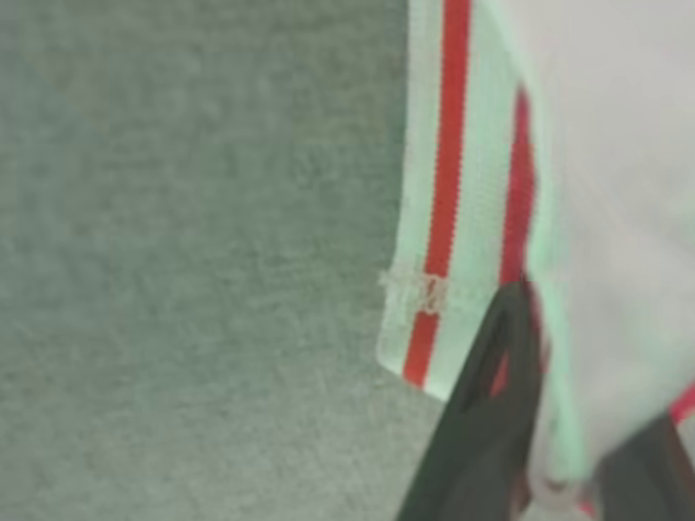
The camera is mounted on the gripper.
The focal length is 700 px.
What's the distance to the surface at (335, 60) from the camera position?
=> 107mm
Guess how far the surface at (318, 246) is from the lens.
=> 123mm
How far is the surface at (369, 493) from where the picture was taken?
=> 156mm
